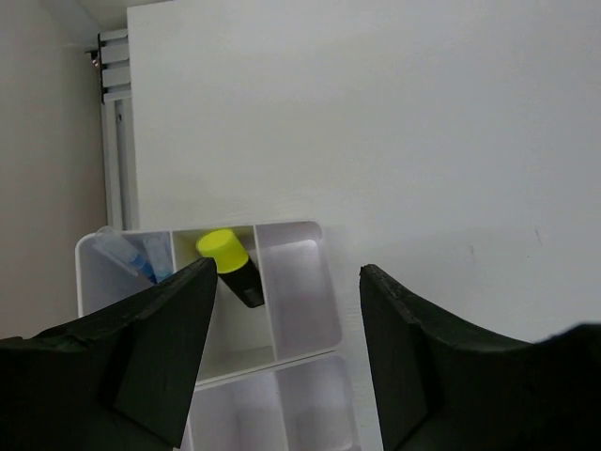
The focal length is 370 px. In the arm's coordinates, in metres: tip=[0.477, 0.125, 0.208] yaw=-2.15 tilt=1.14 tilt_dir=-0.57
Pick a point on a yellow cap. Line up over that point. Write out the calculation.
Yellow cap: pixel (220, 244)
Where the gripper would land: (301, 300)
Error right in the picture ~ -0.050 m
Error up in the picture ~ 0.029 m
Picture right, in the arm's axes = (cos(yaw), sin(yaw)) = (cos(-2.15), sin(-2.15)) = (-0.547, -0.837)
Picture up, in the arm's axes = (-sin(yaw), cos(yaw)) = (0.837, -0.547)
Move = error right * picture right + error up * picture up = -0.050 * (-0.547, -0.837) + 0.029 * (0.837, -0.547) = (0.052, 0.026) m
Goal = tip + move = (0.477, 0.125) + (0.052, 0.026) = (0.529, 0.151) m
Distance to move = sqrt(0.052**2 + 0.026**2) = 0.058 m
Lined up before the move (within 0.02 m)? 0.058 >= 0.02, so no
